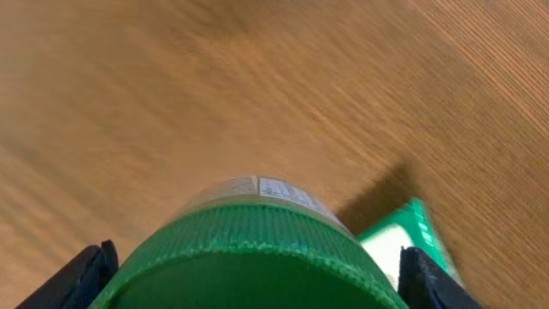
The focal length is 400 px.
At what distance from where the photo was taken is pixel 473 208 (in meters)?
0.290

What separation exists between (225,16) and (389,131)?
0.132 m

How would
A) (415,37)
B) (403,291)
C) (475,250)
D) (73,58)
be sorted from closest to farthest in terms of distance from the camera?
(403,291) < (73,58) < (415,37) < (475,250)

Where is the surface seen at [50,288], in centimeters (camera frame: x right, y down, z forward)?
(-4.1, 2.4, 7.1)

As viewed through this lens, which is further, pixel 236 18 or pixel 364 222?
pixel 364 222

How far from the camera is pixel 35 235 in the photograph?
0.791 feet

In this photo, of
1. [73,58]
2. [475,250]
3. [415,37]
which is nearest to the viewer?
[73,58]

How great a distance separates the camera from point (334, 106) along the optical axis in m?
0.261

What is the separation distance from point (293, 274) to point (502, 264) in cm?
27.7

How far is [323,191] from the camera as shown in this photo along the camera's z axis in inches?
10.60

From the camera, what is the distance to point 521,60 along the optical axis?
27.8cm

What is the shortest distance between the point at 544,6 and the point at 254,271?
0.297 metres

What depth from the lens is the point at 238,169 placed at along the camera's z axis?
0.257 m

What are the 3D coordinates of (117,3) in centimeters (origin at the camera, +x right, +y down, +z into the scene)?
(-9.5, -9.1, 22.7)

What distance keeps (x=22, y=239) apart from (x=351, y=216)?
213 mm

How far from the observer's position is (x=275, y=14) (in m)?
0.244

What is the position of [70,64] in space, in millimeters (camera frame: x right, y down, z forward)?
(-124, -55, 228)

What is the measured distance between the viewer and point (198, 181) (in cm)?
25.3

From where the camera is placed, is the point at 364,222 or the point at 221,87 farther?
the point at 364,222

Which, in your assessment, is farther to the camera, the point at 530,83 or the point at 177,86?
the point at 530,83

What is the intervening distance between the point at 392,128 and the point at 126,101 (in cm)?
17.4

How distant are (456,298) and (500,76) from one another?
251 mm

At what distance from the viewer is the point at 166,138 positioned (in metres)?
0.245
